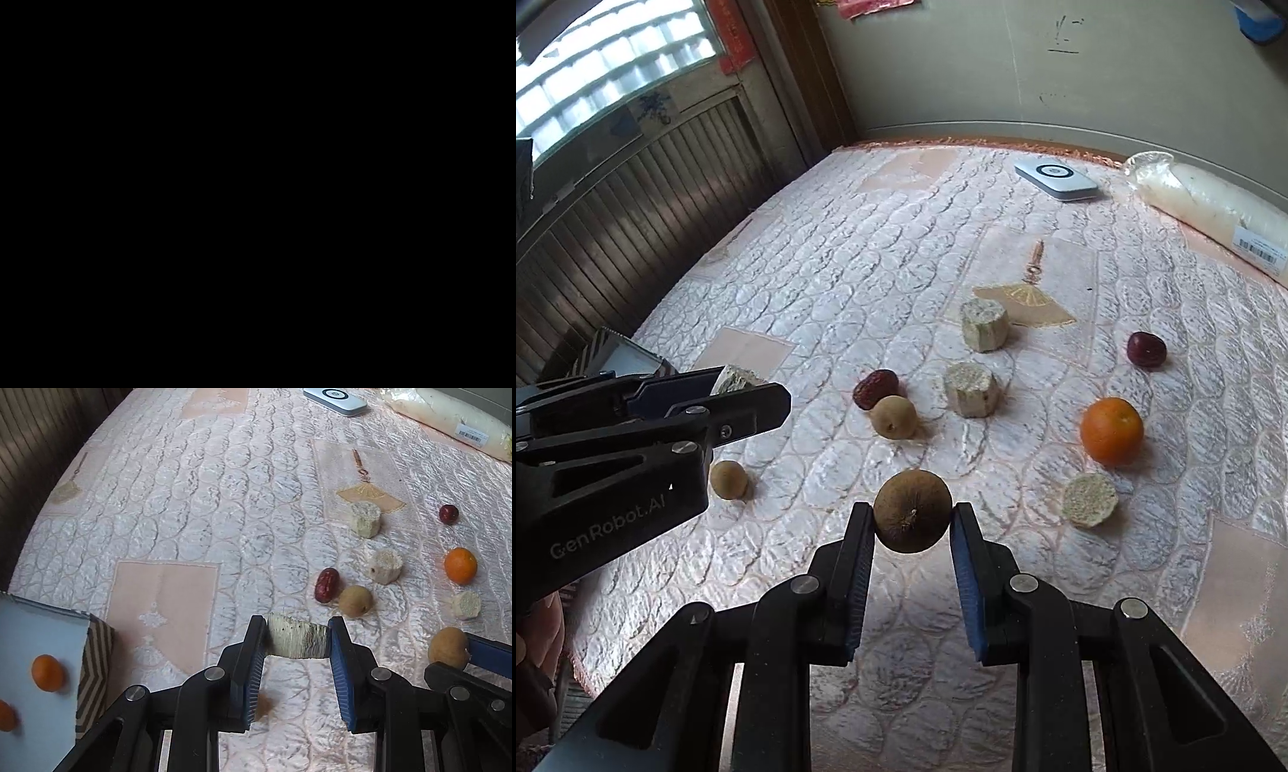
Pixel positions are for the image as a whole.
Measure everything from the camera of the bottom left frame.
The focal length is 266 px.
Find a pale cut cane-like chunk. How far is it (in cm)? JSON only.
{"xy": [297, 637], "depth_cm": 10.4}
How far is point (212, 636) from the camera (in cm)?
18.4
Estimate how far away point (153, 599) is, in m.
0.193
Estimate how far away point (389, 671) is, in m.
0.080
